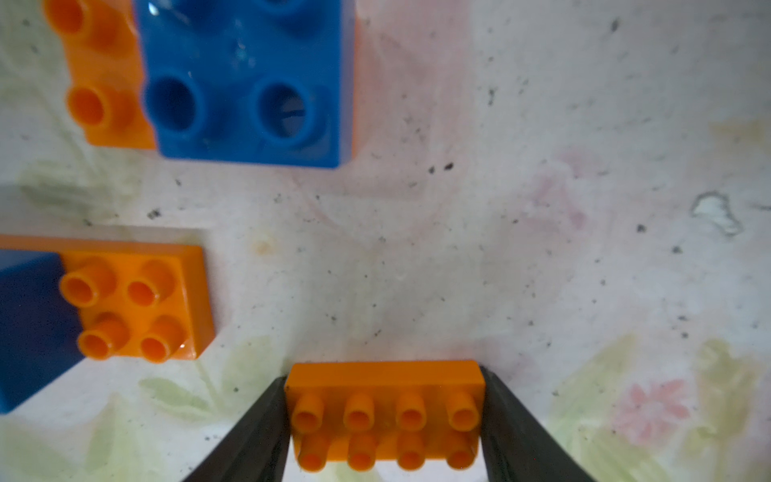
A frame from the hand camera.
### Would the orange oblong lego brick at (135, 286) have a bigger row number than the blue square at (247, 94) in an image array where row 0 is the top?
yes

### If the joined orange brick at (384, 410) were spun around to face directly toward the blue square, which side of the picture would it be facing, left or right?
left

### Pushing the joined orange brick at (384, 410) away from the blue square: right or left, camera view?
right

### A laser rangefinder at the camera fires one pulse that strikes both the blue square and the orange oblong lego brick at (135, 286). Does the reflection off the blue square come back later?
no

